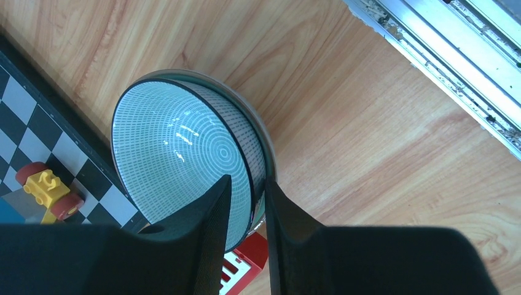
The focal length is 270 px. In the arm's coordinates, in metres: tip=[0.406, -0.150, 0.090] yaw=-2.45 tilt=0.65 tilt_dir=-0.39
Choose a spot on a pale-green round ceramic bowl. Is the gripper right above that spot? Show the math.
Pale-green round ceramic bowl: pixel (184, 160)
Spot straight below the gripper: (280, 146)
Gap right in the image ≈ -0.059 m
Gap up in the image ≈ -0.004 m
Image right, in the arm's axes = (cos(yaw), sin(yaw)) = (cos(-2.45), sin(-2.45)) = (-0.770, -0.638)
Image up, in the arm's axes = (-sin(yaw), cos(yaw)) = (0.638, -0.770)
Move = gap right · image right + gap up · image up = -0.059 · (-0.770, -0.638) + (-0.004) · (0.638, -0.770) = (0.043, 0.041) m
Goal = tip + move = (0.406, -0.150) + (0.043, 0.041) = (0.449, -0.109) m
Length of the move = √(0.043² + 0.041²) = 0.059 m
Lined up (within 0.02 m)? 0.059 ≥ 0.02, so no
